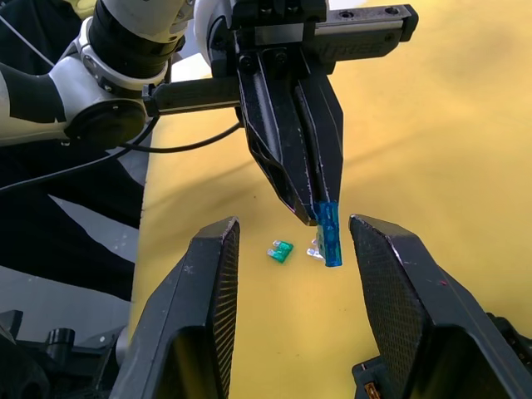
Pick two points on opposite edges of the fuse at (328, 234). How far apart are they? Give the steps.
True size ≈ 2.0 cm
Edges: (326, 201), (331, 266)
Apparent size = √((331 - 326)² + (266 - 201)²) = 65 px
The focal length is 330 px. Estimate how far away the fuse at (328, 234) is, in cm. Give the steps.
Distance from the camera = focal length · true size / apparent size = 330 · 2.0 / 65 = 10.2 cm
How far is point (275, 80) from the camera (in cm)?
12.5
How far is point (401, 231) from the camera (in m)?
0.080
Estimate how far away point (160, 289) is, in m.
0.065
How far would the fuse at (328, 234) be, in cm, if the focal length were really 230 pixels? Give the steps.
Distance from the camera = focal length · true size / apparent size = 230 · 2.0 / 65 = 7.1 cm
